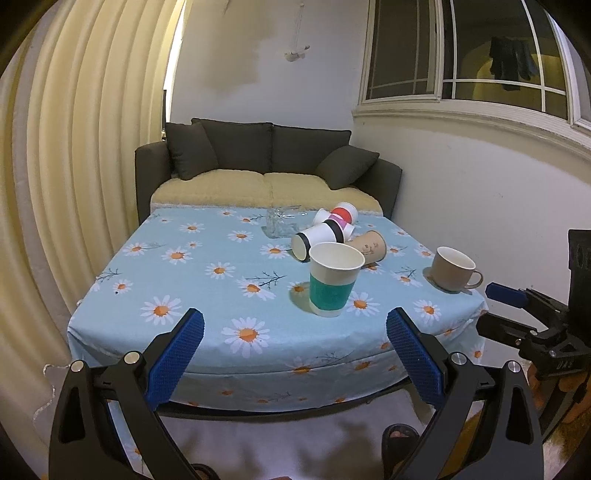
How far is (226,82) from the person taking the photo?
1218 millimetres

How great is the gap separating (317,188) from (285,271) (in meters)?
0.808

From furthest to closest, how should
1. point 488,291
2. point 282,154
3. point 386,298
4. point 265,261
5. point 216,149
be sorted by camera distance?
point 282,154, point 216,149, point 265,261, point 386,298, point 488,291

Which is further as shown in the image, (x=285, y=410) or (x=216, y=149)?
(x=216, y=149)

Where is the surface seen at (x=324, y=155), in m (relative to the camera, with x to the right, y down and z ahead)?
(0.176, -0.595, 1.388)

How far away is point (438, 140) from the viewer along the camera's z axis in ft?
2.600

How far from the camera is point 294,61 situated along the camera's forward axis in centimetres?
122.1

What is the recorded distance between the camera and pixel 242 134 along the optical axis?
1266 millimetres

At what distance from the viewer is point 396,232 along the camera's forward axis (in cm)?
67.1

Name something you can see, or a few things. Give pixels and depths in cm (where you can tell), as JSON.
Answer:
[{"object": "teal cup", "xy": [332, 283], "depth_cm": 28.1}, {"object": "little drawing", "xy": [369, 248], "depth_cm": 42.8}, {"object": "beige mug", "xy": [453, 270], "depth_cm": 37.4}, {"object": "black band", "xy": [335, 230]}]

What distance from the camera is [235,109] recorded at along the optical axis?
1328 millimetres

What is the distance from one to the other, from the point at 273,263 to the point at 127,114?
1199mm

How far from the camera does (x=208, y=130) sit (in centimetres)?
118.7

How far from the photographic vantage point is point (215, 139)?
121.2 cm

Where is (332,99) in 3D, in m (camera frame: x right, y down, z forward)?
(0.265, -1.083, 1.413)

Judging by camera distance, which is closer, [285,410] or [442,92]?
[285,410]

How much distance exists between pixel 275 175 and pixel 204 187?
18.36 inches

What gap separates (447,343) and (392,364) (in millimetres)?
165
